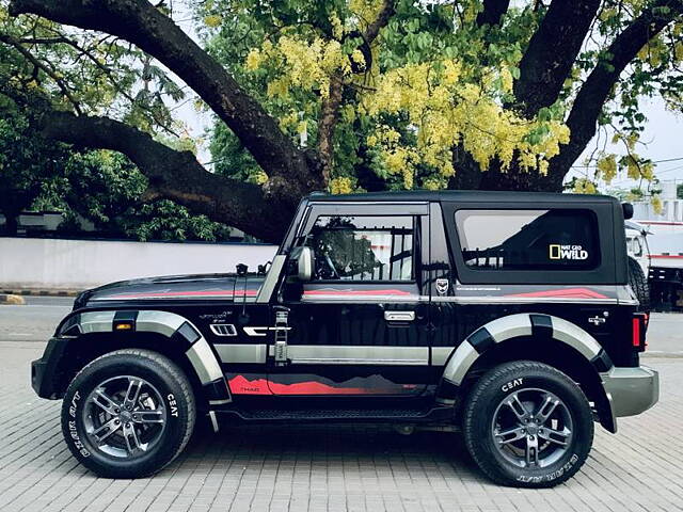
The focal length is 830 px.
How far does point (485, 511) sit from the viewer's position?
5324mm

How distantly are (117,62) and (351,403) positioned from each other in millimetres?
11447

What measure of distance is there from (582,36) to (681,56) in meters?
2.33

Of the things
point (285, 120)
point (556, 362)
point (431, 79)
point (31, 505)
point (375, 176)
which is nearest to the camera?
point (31, 505)

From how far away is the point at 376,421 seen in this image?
19.7 ft

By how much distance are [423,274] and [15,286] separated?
24105mm

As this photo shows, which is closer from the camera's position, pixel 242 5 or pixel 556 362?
pixel 556 362

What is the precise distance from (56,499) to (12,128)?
850 inches

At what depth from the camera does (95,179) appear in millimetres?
26562

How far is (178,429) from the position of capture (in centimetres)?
586

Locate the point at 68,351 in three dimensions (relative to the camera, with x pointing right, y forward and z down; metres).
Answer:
(-2.00, 6.09, 0.70)

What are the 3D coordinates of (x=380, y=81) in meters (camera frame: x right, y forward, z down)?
(0.40, 8.59, -1.80)

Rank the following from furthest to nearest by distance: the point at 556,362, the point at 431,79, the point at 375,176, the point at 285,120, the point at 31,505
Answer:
the point at 375,176 → the point at 285,120 → the point at 431,79 → the point at 556,362 → the point at 31,505

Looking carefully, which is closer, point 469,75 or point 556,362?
point 556,362

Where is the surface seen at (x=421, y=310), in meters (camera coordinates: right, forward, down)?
(0.57, 5.94, 0.39)

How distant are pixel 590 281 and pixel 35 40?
39.0 ft

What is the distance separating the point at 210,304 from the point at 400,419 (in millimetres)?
1602

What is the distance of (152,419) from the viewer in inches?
233

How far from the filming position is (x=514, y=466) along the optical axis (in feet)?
19.3

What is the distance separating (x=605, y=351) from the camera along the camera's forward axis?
19.5ft

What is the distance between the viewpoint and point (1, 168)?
22500 mm

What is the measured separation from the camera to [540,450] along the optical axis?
596cm

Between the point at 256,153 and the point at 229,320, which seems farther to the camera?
the point at 256,153
